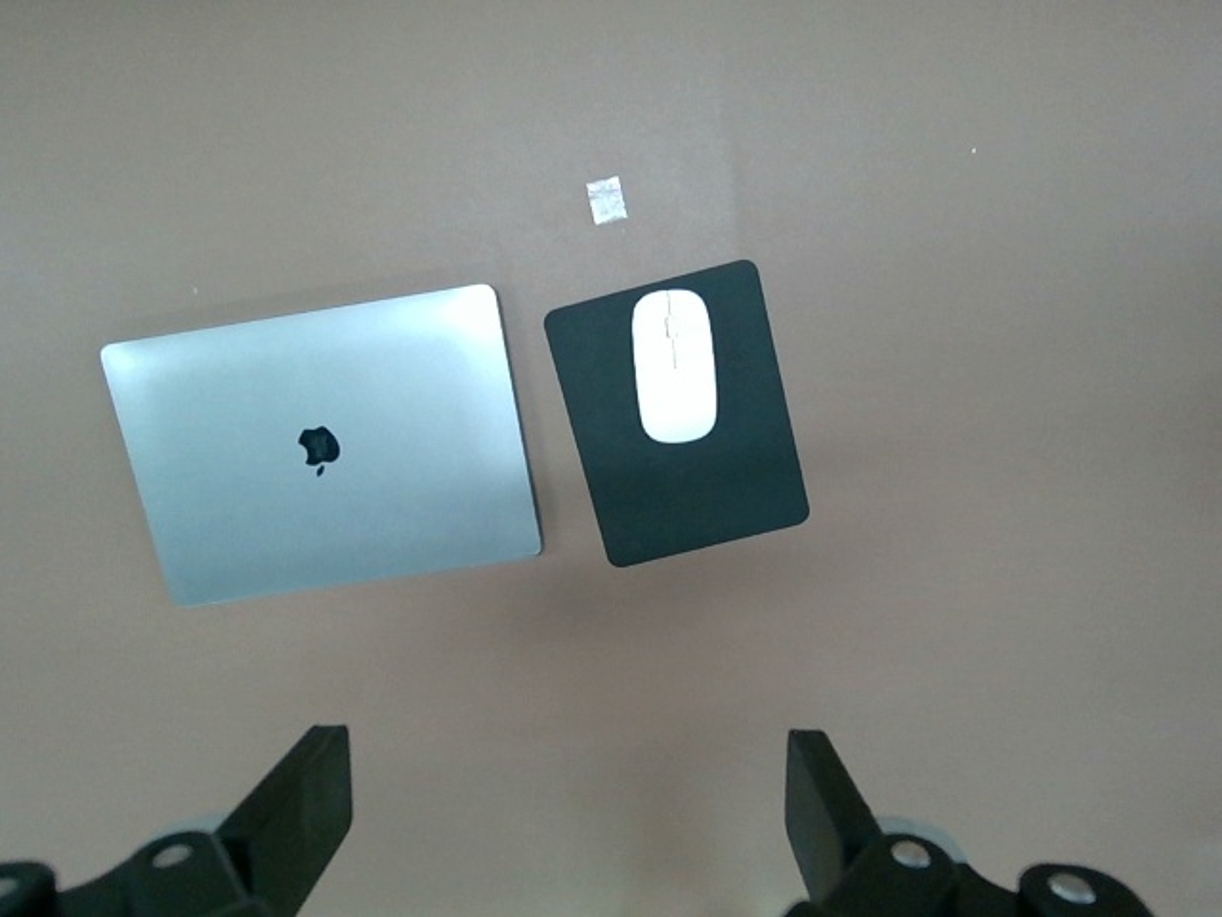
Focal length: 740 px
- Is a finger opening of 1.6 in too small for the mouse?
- Yep.
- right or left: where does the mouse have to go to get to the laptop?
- Left.
